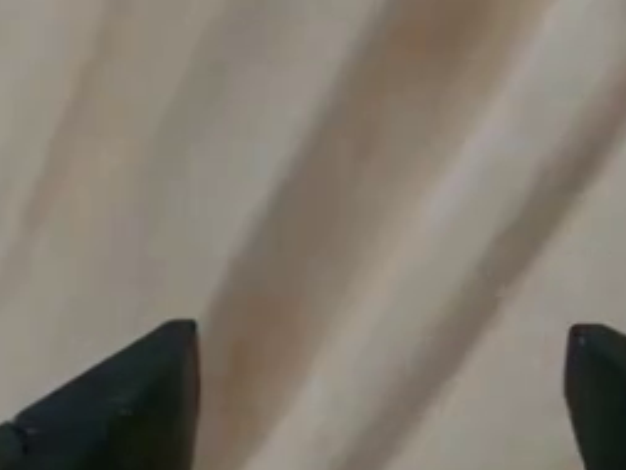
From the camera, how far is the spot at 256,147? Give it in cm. 26.2cm.
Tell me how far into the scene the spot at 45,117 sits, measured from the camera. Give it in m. 0.264m.
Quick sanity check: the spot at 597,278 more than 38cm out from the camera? No.
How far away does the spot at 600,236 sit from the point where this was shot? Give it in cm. 26.2cm.
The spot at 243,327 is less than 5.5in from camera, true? No.
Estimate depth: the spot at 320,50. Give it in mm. 250mm.
